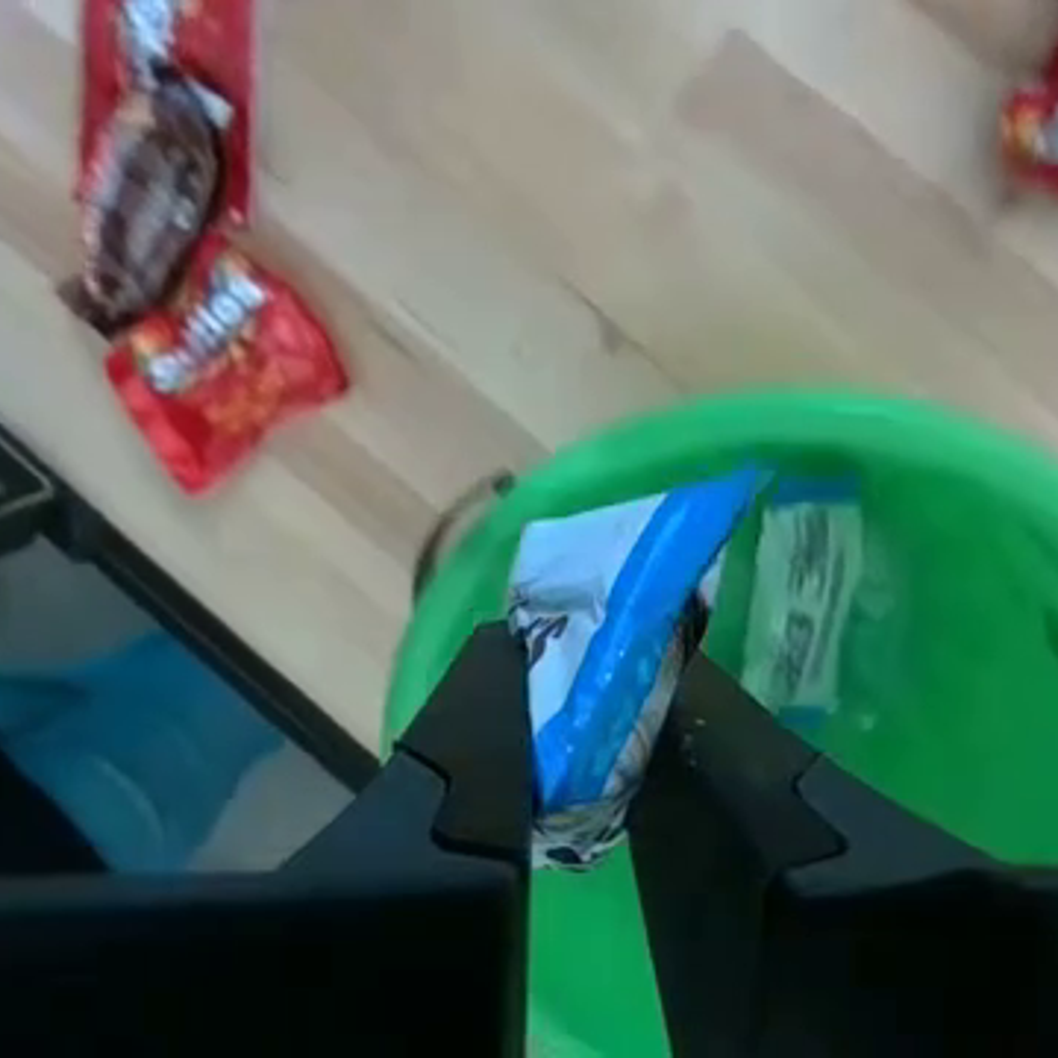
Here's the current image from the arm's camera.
Discarding the one that sits lower in the picture, which of the dark brown candy at 151,180 or the red wrapper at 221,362 is kept?
the dark brown candy
If a grasp were aimed at the exact centre of this view, on which side of the red wrapper would the gripper close, left or right?
right
If this image loads line by line from the top down, which of the dark brown candy at 151,180 or the red wrapper appears on screen first?
the dark brown candy
Would rotating the camera to the right push the red wrapper further from the centre of view?
yes
